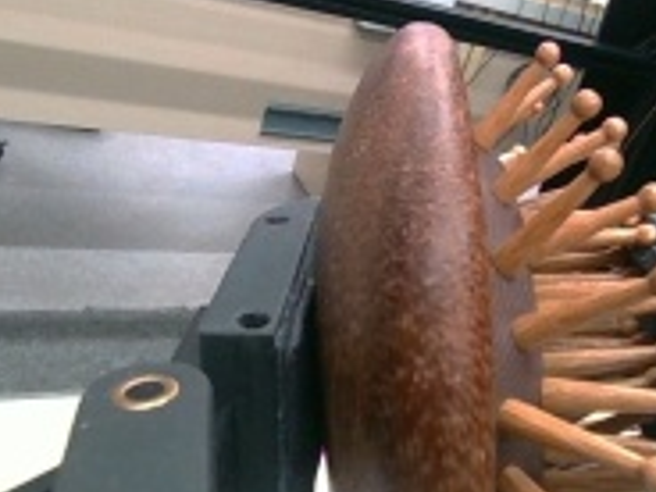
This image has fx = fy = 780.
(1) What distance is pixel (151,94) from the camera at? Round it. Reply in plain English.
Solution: In camera coordinates, pixel (151,94) has a depth of 135 cm.
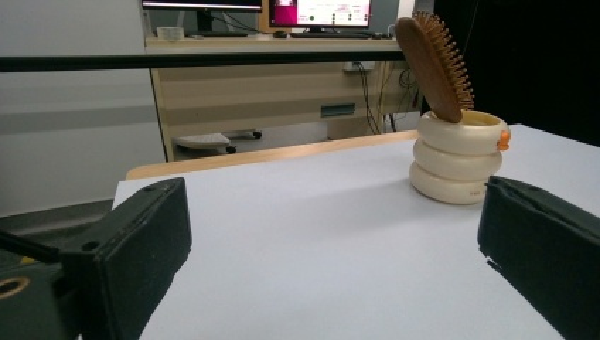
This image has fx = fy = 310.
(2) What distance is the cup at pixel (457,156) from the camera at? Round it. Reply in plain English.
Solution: In camera coordinates, the cup at pixel (457,156) has a depth of 35 cm.
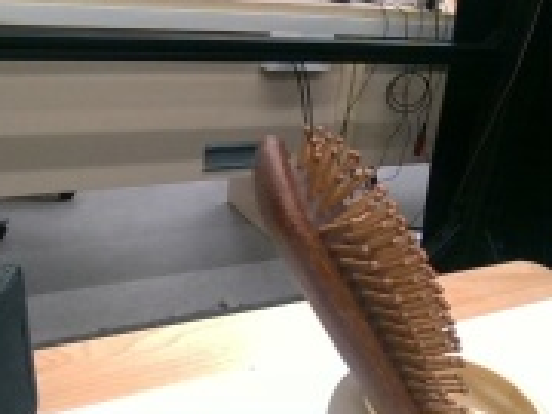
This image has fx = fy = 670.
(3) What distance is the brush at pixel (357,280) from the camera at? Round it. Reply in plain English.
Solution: In camera coordinates, the brush at pixel (357,280) has a depth of 21 cm.
